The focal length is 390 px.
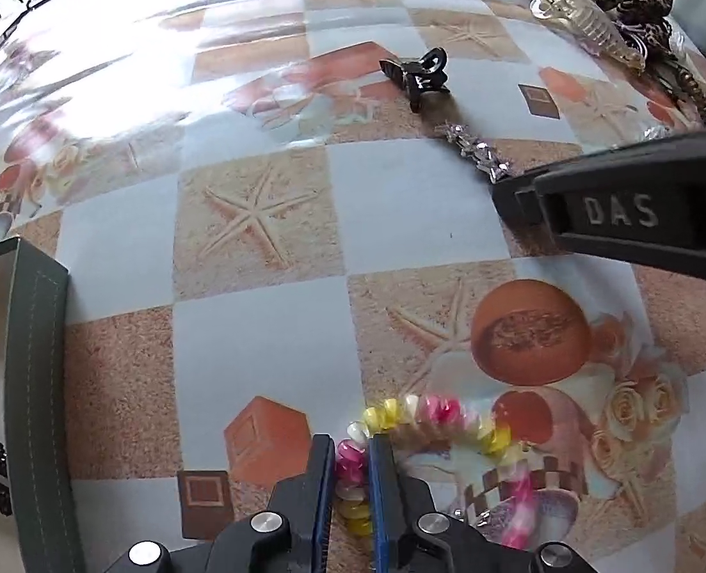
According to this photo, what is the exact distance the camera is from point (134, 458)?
11.7cm

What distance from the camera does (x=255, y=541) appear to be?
6.5 cm

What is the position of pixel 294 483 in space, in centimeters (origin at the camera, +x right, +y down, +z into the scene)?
(-1.5, 4.9, 9.0)

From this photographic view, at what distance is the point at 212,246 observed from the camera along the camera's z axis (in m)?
0.147

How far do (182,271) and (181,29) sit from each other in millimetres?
189

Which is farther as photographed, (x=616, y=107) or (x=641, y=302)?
(x=616, y=107)

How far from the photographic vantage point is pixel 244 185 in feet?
0.518

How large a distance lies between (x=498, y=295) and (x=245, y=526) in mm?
117

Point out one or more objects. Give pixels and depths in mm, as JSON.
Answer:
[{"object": "grey-green jewelry box", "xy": [40, 419], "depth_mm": 104}, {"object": "star clip", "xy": [473, 148], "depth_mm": 166}]

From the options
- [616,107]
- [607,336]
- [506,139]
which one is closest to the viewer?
[607,336]

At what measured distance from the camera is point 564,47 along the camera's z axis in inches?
8.39

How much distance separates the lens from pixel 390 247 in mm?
148

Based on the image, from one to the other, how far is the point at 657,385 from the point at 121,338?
0.225m

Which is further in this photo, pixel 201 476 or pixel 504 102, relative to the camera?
pixel 504 102

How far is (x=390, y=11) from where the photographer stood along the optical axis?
0.212 metres

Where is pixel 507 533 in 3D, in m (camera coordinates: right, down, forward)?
(0.055, 0.084, 0.110)

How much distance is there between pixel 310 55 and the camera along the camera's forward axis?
0.191 metres

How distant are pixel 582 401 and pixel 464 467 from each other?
5.5cm
